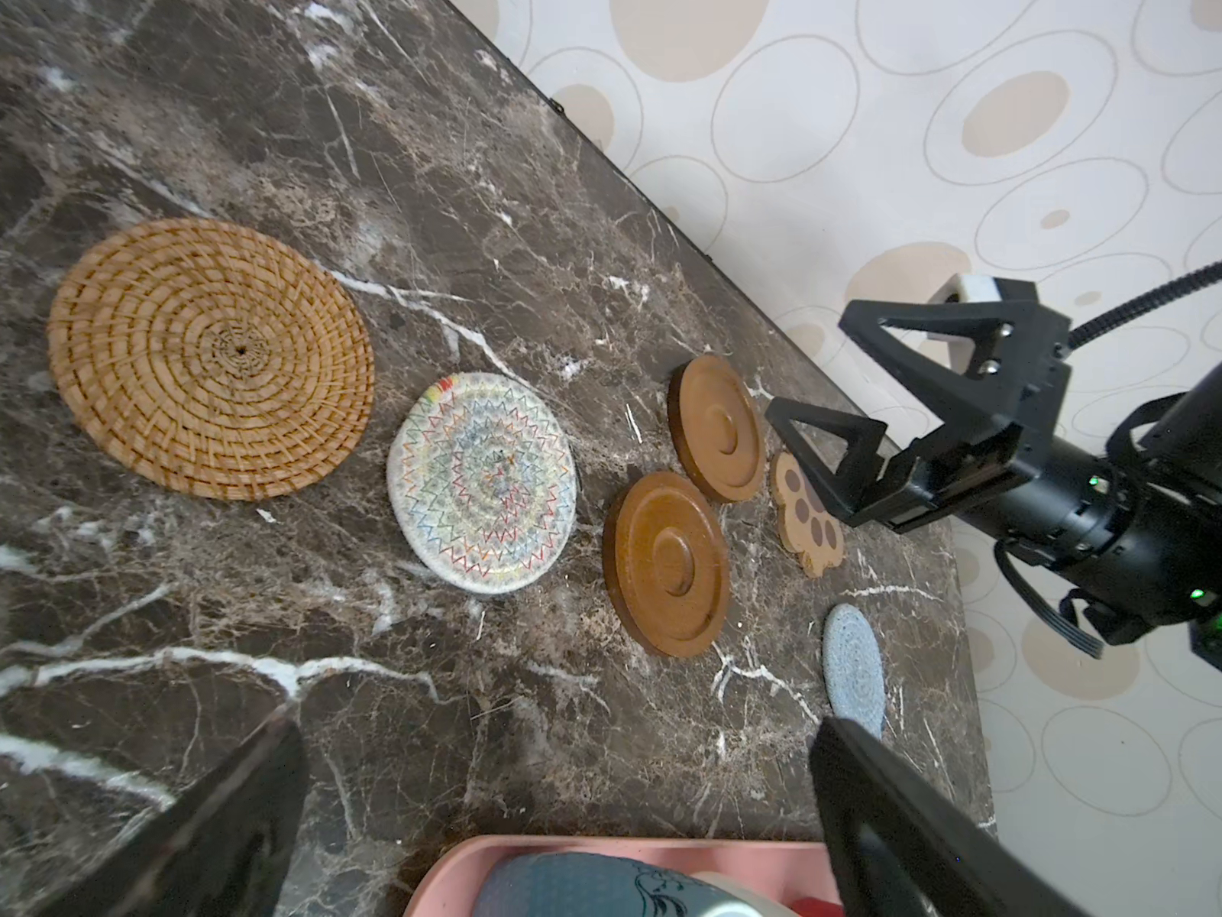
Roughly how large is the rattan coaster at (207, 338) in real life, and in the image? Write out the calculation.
Physical span ≈ 10.4 cm
Opposite edges: (178, 490), (244, 227)
Span in pixels = √((244 - 178)² + (490 - 227)²) = 271 px
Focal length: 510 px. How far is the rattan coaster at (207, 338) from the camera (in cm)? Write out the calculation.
Depth = focal length × physical span / span in pixels = 510 × 10.4 / 271 = 19.6 cm
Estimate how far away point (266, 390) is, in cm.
20.4
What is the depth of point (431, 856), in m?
0.208
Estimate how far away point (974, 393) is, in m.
0.222
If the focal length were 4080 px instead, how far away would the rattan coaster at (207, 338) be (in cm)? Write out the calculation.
Depth = focal length × physical span / span in pixels = 4080 × 10.4 / 271 = 156.6 cm
